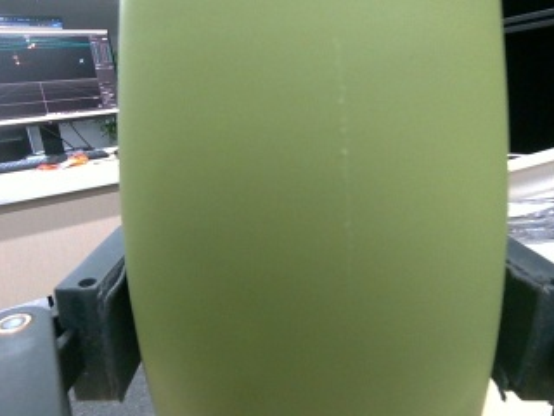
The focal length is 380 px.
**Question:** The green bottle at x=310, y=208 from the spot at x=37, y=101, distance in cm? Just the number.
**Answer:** 175.2

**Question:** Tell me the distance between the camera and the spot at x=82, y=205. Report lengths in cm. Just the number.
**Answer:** 127.9

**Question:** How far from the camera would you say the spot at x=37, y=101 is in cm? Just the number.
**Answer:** 146.0

